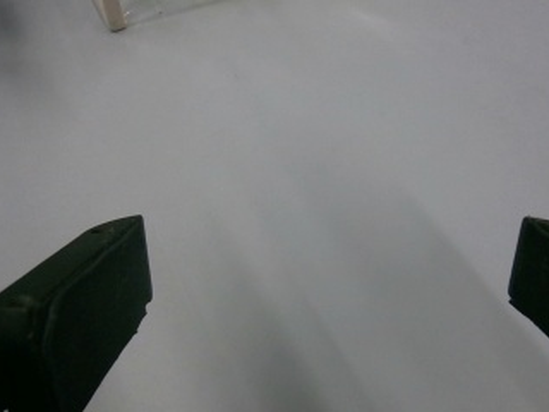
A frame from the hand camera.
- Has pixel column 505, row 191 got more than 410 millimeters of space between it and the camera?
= No.
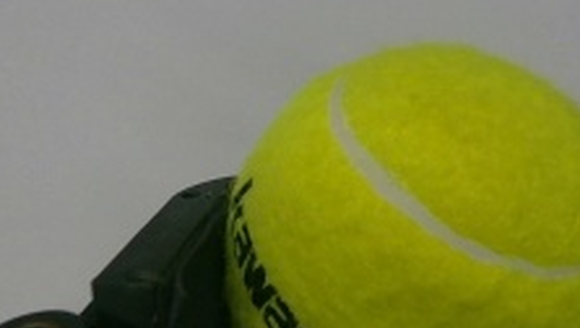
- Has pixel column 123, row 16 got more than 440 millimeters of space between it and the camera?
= No.
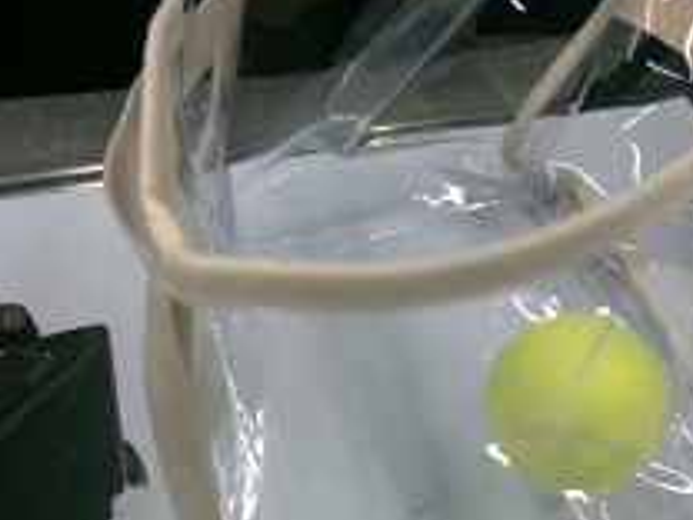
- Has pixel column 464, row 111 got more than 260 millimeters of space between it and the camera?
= Yes.
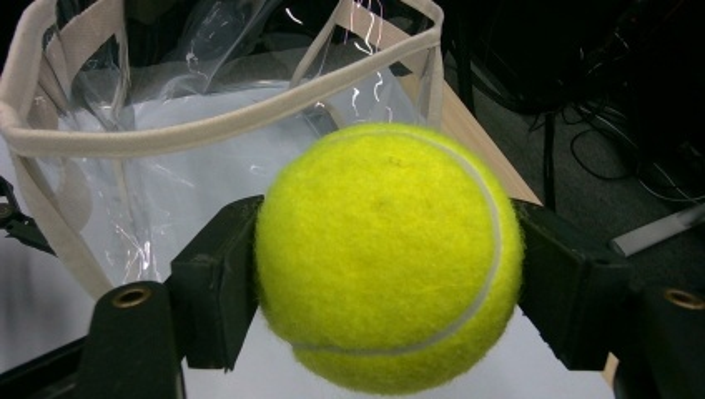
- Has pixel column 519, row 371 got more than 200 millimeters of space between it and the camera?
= Yes.
